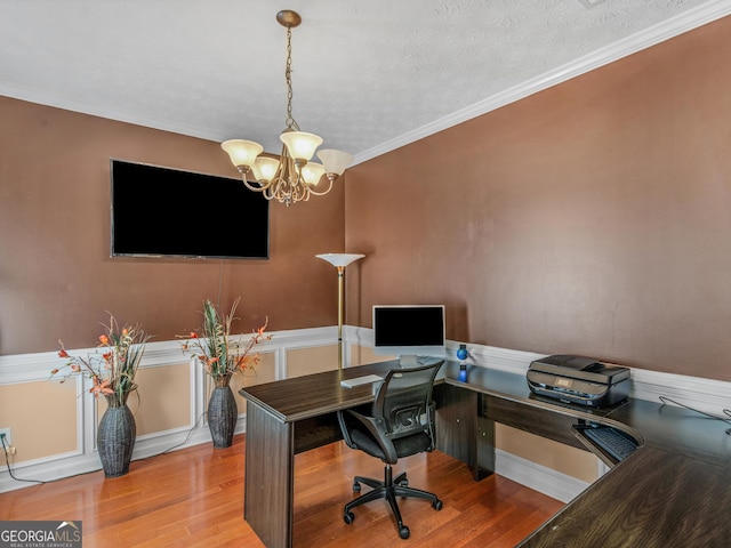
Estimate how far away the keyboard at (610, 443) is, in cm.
178.1
